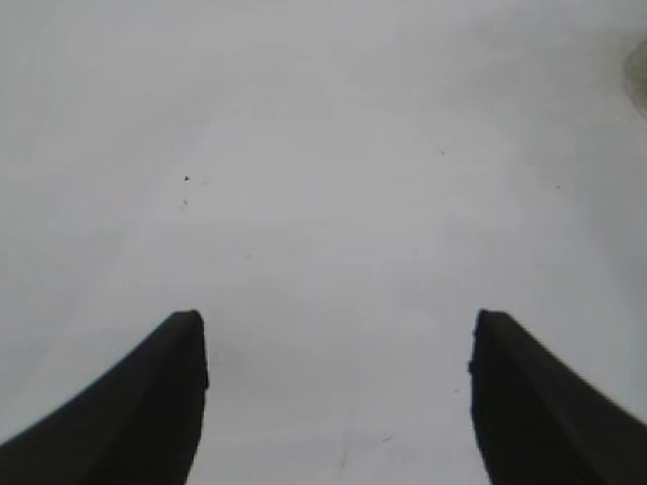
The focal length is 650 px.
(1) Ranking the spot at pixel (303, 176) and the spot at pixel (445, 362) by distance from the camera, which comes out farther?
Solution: The spot at pixel (303, 176)
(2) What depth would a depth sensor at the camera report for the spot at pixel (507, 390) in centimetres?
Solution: Around 10.3 centimeters
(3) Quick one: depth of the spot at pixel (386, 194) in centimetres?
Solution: Around 42.0 centimeters
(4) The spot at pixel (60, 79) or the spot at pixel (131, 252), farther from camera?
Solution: The spot at pixel (60, 79)
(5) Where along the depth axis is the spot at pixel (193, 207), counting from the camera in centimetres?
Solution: Around 41.8 centimeters
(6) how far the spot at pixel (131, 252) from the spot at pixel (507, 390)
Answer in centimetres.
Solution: Around 33.2 centimeters
